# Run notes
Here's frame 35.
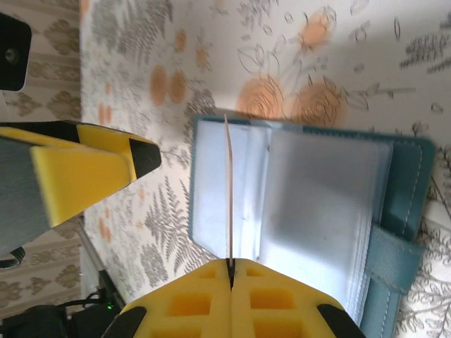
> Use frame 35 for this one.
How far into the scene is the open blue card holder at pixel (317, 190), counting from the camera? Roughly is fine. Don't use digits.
Thirteen centimetres
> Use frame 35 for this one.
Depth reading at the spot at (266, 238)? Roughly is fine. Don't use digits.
Sixteen centimetres
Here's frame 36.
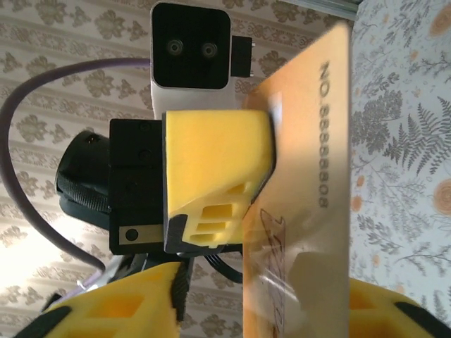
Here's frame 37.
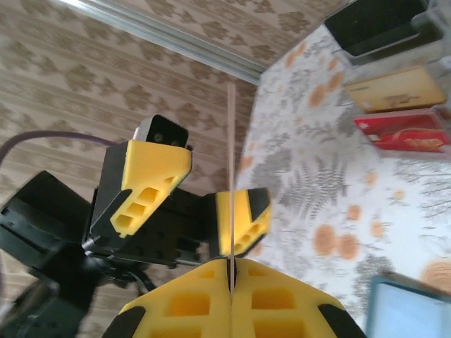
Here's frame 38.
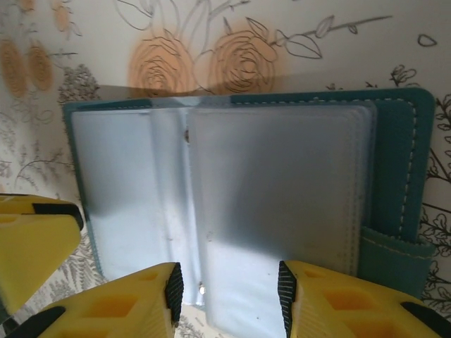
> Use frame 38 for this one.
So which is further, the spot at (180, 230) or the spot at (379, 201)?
The spot at (180, 230)
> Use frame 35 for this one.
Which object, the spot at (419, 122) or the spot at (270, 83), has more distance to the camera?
The spot at (270, 83)
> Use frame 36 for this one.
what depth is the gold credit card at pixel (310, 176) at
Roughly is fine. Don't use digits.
Five centimetres
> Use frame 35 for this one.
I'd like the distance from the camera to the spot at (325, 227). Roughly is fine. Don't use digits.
Thirteen centimetres
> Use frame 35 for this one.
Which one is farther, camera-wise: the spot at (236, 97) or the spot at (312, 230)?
The spot at (236, 97)
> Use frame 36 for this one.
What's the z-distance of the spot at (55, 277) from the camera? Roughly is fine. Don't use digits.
Seventy centimetres
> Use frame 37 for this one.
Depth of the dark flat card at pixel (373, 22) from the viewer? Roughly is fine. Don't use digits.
Twenty-two centimetres
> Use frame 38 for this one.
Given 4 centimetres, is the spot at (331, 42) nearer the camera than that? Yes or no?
No
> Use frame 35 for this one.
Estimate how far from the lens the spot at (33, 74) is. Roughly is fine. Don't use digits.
Fifty-five centimetres
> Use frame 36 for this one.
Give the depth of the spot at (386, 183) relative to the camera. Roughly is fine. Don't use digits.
Forty centimetres
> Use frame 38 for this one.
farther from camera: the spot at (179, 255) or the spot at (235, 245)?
The spot at (179, 255)
